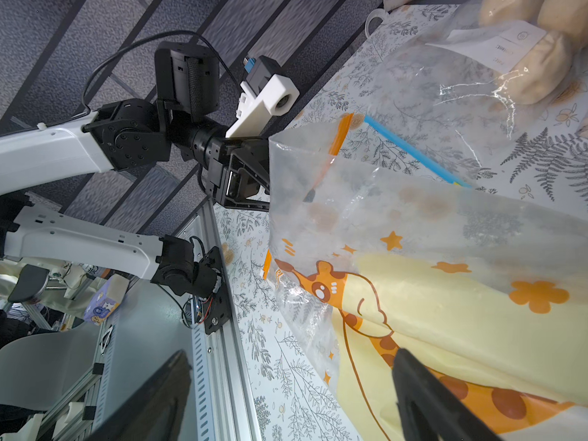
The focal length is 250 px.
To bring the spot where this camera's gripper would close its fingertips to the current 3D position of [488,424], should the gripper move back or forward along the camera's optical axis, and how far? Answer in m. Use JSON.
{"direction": "forward", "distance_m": 0.102}

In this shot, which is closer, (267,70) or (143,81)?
(267,70)

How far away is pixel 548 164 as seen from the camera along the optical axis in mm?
291

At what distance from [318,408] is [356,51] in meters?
0.731

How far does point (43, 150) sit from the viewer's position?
0.276 m

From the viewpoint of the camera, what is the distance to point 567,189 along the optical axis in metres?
0.270

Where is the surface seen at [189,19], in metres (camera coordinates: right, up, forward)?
(-0.227, 0.404, 0.528)

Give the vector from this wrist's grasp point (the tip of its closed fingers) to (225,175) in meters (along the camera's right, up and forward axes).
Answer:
(-0.074, 0.098, 0.180)

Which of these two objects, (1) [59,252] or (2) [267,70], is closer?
(2) [267,70]

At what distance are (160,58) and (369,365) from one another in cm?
39.0

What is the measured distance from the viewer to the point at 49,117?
0.530 m

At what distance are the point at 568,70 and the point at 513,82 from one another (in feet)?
0.172

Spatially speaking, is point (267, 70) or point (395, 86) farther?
point (395, 86)

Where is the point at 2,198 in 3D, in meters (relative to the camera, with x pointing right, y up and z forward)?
(-0.389, 0.028, 0.319)

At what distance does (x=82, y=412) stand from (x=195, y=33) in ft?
3.081

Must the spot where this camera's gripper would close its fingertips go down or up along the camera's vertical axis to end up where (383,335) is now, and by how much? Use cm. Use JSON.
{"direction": "down", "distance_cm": 7.0}

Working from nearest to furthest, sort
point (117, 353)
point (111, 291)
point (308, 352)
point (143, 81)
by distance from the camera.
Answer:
point (308, 352) → point (143, 81) → point (117, 353) → point (111, 291)

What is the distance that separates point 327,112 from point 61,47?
0.564 m

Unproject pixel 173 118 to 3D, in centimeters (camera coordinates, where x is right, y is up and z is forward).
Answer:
(-15.0, 11.9, 30.5)

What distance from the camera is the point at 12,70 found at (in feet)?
1.547

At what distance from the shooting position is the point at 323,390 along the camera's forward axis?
1.053 feet

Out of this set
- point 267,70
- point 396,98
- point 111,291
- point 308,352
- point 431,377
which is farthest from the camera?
point 111,291

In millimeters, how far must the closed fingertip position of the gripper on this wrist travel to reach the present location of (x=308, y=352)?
286

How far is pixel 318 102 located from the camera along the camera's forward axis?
0.646m

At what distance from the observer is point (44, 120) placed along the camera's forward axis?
1.737 ft

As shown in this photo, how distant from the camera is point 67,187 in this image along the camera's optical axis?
0.614 meters

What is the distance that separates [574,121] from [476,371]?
30.0 centimetres
